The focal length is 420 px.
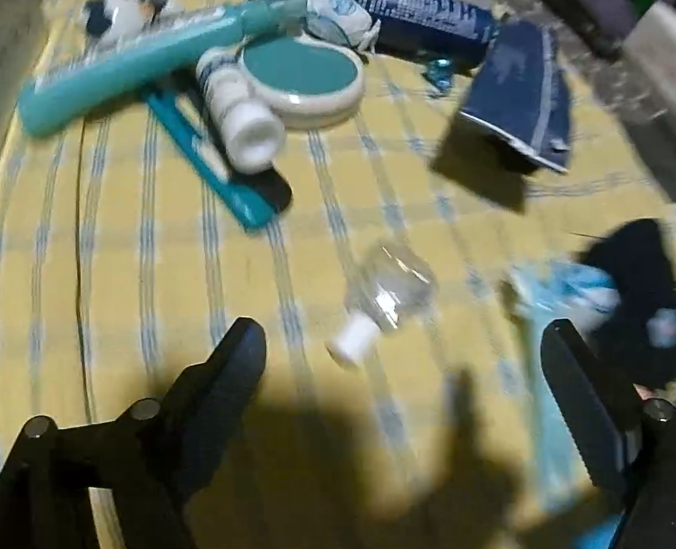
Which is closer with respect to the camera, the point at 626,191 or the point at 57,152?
the point at 57,152

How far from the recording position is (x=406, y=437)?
0.507 feet

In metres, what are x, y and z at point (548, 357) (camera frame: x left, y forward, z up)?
(-0.053, 0.098, -0.023)

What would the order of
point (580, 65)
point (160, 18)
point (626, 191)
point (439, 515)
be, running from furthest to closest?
point (580, 65)
point (626, 191)
point (160, 18)
point (439, 515)

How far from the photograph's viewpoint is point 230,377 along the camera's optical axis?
94 mm

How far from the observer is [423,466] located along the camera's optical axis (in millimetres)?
150

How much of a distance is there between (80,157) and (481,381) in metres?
0.218

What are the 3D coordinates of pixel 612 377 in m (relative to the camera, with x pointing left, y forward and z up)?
(-0.058, 0.075, -0.025)

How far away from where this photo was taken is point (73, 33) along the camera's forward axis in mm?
215

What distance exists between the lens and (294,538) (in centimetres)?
13.0

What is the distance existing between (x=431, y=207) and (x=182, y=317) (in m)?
0.130

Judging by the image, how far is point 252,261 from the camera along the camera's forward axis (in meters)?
0.177

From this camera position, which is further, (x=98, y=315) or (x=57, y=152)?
(x=57, y=152)

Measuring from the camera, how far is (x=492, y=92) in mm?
185

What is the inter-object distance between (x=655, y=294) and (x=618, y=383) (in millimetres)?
142

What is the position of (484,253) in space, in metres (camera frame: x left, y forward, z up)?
(-0.072, 0.199, 0.009)

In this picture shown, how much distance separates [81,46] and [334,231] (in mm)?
214

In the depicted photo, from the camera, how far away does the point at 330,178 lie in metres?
0.205

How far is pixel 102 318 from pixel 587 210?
26.7 centimetres

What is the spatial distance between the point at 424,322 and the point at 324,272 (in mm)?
48

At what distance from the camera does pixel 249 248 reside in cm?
17.9

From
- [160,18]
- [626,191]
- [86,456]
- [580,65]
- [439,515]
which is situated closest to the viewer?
[86,456]

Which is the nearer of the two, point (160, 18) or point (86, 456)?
point (86, 456)
